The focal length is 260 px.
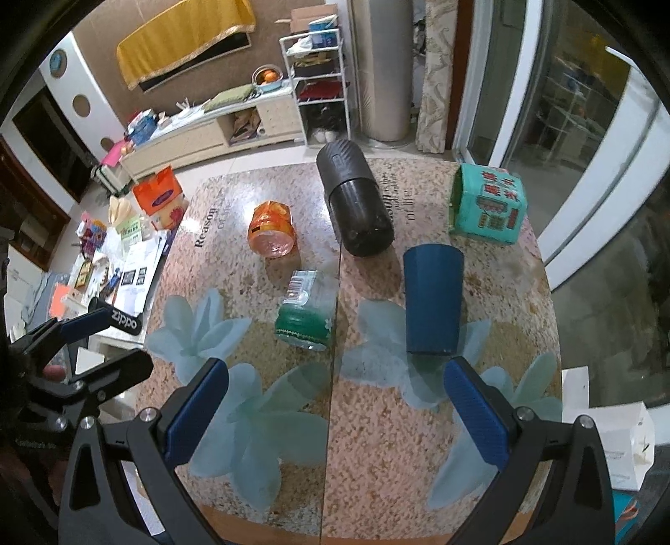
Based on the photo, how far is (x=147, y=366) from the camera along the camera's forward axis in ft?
0.322

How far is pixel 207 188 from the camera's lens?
0.433 metres

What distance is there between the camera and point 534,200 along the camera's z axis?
3.740 ft

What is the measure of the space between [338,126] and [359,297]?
1.531 m

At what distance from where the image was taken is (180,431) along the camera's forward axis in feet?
0.202

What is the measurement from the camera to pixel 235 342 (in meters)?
0.300

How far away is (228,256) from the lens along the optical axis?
356 millimetres

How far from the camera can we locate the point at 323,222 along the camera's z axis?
358 mm

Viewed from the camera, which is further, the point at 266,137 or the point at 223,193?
the point at 266,137

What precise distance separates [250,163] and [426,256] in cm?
164.1

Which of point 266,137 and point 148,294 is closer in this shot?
point 148,294

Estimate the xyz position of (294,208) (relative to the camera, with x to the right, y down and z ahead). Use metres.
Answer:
(-0.064, -0.117, 0.376)

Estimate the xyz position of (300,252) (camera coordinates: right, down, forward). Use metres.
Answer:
(-0.050, -0.044, 0.342)

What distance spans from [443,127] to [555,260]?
1038mm

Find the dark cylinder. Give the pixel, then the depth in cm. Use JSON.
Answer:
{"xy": [356, 206], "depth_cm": 28.5}

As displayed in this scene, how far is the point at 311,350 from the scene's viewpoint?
0.286m

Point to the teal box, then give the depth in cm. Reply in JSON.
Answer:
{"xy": [488, 206], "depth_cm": 24.5}

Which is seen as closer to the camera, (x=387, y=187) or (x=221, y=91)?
(x=387, y=187)

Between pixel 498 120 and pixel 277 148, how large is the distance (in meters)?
1.437

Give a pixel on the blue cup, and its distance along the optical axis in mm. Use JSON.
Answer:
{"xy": [434, 299], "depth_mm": 234}

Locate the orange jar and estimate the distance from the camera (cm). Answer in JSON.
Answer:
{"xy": [271, 230], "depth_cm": 29.1}
